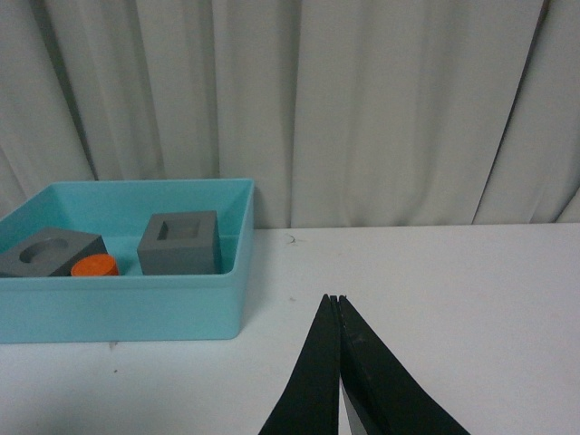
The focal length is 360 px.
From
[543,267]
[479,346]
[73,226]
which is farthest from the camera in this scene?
[73,226]

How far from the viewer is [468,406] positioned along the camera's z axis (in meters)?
0.348

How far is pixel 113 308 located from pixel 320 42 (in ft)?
1.302

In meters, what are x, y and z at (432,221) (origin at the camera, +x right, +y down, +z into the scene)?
(0.245, -0.001, 0.622)

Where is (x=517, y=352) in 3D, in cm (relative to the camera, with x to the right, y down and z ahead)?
(25.4, 14.7, 40.1)

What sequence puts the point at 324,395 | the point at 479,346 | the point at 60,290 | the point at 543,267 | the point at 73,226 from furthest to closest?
the point at 73,226 → the point at 543,267 → the point at 479,346 → the point at 60,290 → the point at 324,395

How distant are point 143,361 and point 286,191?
321 millimetres

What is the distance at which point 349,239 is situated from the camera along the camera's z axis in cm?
59.0

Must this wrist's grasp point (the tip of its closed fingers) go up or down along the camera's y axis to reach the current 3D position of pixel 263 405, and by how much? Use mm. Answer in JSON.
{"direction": "down", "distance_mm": 156}

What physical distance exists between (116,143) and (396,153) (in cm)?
41.7

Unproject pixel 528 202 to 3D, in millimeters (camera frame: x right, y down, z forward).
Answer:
(395, -32, 594)

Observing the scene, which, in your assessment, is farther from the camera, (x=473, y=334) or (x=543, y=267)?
(x=543, y=267)

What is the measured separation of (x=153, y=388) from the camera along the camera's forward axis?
36.4 centimetres

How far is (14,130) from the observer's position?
511 millimetres

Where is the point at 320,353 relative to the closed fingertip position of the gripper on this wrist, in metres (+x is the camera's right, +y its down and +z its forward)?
(-0.002, 0.005, -0.025)

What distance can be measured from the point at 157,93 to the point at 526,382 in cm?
55.7

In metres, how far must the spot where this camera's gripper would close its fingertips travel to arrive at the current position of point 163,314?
0.329

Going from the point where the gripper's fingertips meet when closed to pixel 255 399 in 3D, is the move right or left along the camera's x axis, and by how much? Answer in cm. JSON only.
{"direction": "left", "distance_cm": 4.3}

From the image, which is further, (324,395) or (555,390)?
(555,390)

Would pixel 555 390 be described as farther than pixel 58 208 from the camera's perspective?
No

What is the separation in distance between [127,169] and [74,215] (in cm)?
12.5

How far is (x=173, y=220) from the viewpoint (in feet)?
1.595

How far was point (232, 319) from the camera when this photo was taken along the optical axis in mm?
398

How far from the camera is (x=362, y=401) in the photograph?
7.1cm

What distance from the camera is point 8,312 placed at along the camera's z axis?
0.380 m

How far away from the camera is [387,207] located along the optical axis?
24.01 inches

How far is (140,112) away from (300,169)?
24.7 centimetres
